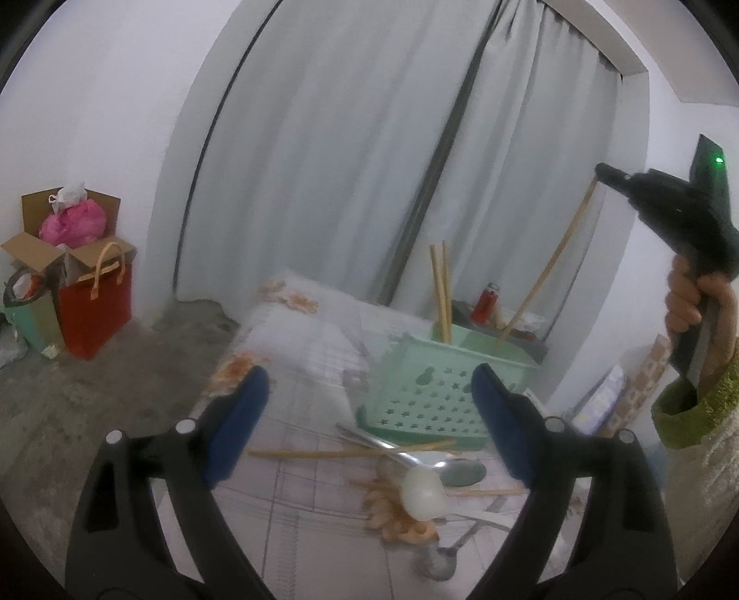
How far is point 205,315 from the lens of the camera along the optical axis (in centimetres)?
114.8

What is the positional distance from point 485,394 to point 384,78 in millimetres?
1272

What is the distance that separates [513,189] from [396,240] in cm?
67.3

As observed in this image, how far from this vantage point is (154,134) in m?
0.65

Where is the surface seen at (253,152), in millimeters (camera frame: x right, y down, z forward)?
(-487, -584, 999)

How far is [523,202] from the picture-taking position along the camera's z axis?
125.7 centimetres

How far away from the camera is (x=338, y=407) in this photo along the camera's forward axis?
1.064 ft

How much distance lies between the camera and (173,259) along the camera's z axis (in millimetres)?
1052

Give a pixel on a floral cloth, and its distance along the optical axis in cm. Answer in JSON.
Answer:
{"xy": [295, 351], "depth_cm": 40.2}

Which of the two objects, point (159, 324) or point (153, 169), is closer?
point (153, 169)

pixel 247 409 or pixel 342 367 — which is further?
pixel 342 367

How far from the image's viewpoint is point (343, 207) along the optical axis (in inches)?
44.23

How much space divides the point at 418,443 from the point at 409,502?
0.10 meters

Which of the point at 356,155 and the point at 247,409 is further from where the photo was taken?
the point at 356,155

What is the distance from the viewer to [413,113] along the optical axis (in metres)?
1.00

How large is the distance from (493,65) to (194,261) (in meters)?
1.62

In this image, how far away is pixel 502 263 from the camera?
1.37m

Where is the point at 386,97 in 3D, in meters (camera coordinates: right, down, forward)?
(0.063, -0.814, 0.979)
